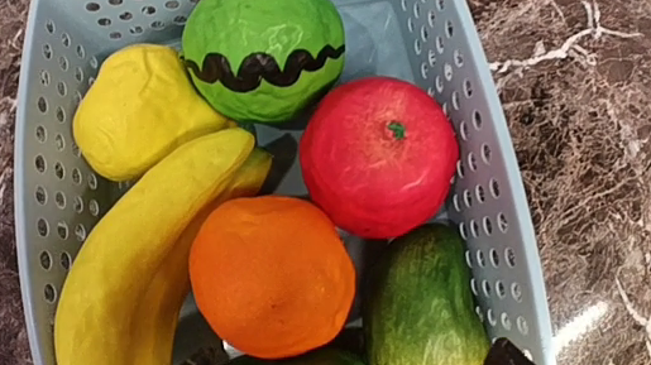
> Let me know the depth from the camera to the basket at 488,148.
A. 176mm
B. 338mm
A
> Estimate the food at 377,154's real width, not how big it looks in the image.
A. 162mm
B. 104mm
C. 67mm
C
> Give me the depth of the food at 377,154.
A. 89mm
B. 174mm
B
